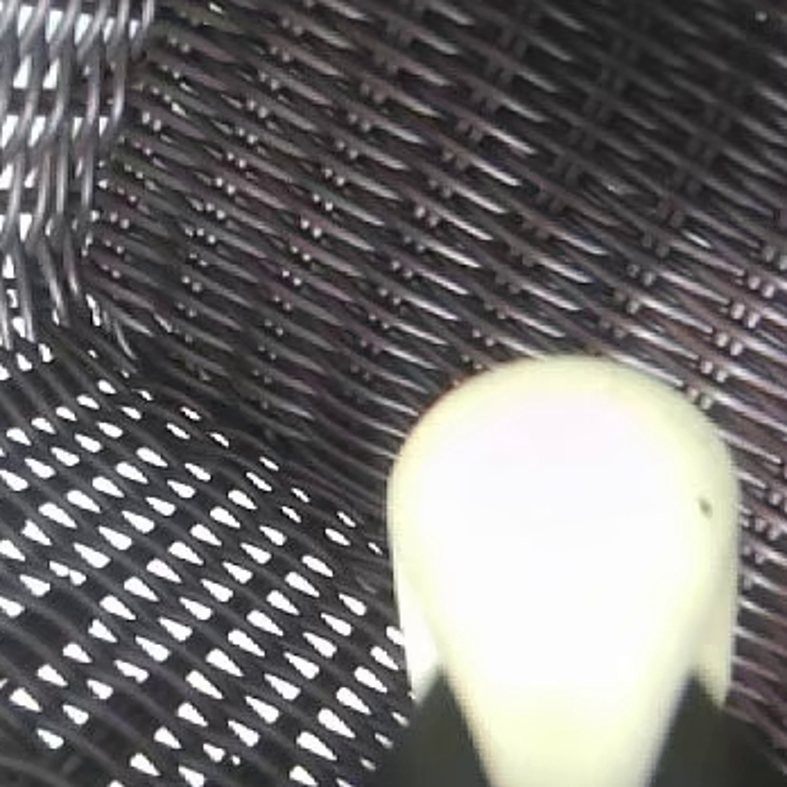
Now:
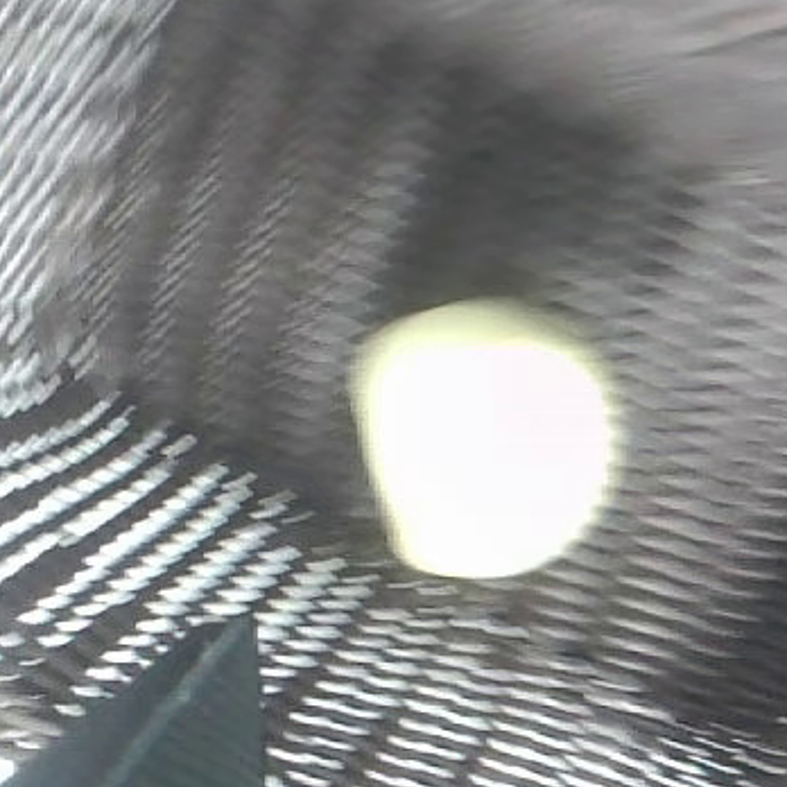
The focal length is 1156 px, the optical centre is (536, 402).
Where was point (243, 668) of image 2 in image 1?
on the gripper
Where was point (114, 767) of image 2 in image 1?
on the gripper
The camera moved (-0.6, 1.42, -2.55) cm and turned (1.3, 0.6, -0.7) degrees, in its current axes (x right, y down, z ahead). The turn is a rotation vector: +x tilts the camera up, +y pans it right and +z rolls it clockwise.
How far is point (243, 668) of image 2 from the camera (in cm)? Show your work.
Match in image 1: it moves with the camera, so can't triangulate
Estimated depth ≈ 11.3 cm
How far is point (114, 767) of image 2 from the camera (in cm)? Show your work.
Match in image 1: it moves with the camera, so can't triangulate
Estimated depth ≈ 8.8 cm
